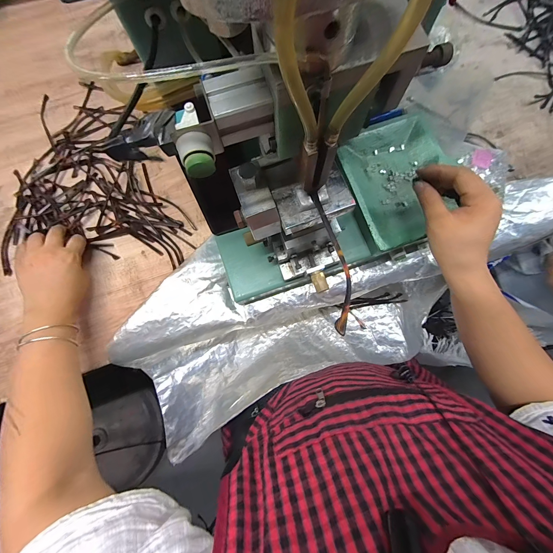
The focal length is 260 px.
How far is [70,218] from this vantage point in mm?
440

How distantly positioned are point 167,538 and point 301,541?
9.3 cm

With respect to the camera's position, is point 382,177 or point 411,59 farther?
point 382,177

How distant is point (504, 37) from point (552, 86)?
0.131m

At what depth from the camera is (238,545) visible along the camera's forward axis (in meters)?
0.177

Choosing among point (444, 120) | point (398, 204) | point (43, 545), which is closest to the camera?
point (43, 545)

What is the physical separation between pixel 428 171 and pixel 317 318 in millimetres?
316

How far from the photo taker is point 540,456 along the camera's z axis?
0.681 ft

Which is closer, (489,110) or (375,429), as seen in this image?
(375,429)

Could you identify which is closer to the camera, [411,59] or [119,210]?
[411,59]

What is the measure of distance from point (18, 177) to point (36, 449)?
460 mm

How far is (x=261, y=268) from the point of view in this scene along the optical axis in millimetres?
382

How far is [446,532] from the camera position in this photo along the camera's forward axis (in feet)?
0.536

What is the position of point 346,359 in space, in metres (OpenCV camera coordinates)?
(0.119, 0.139, 0.436)

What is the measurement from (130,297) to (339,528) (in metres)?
0.398

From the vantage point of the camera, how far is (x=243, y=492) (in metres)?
0.212

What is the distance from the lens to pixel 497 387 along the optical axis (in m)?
0.313

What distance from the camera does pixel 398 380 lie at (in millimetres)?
314

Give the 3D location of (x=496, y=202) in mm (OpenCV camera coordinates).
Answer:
(221, -74, 255)

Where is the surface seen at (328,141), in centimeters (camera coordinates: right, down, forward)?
(3.7, -9.4, 17.7)

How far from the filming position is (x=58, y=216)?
43.8 centimetres

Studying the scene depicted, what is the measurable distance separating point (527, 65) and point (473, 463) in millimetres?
711

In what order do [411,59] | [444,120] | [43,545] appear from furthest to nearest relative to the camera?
1. [444,120]
2. [43,545]
3. [411,59]
